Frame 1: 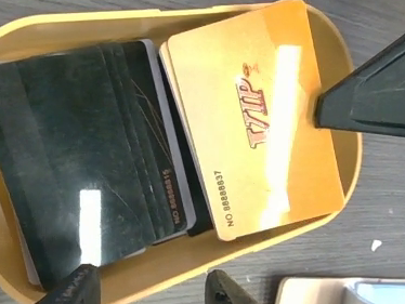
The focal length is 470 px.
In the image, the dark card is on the left.
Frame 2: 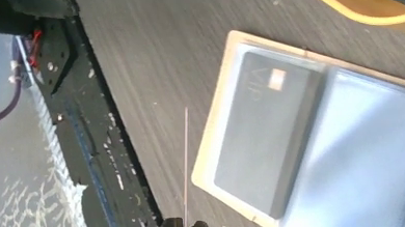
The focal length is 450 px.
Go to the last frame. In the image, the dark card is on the right.
